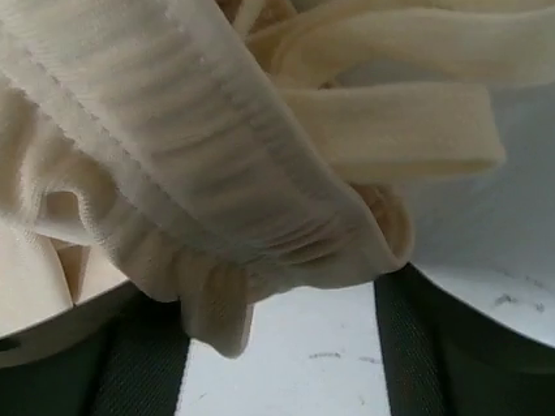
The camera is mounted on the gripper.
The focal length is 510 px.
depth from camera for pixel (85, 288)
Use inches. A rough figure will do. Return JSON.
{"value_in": 8}
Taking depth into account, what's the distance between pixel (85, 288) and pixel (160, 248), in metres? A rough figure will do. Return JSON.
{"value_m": 0.12}
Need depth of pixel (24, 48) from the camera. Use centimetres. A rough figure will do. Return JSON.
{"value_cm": 7}
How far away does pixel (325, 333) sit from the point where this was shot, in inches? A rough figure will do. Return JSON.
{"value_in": 8}
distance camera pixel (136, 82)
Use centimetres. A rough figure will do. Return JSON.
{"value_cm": 7}
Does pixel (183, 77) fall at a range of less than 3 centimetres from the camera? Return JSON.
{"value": false}
